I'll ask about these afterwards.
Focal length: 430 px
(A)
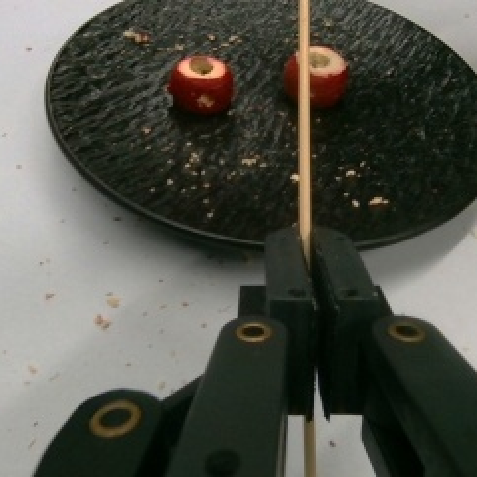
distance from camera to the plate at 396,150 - 20 cm
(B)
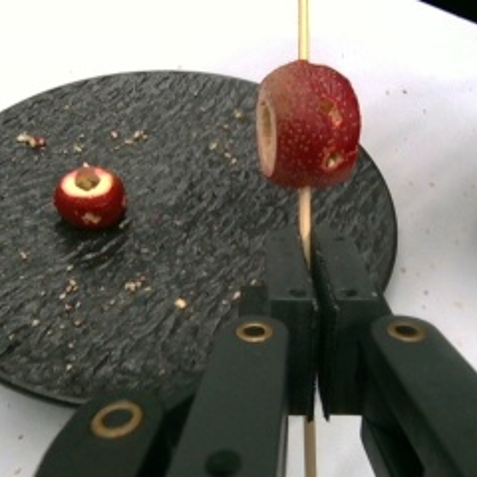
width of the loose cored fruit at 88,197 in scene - 3 cm
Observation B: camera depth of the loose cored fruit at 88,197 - 18 cm
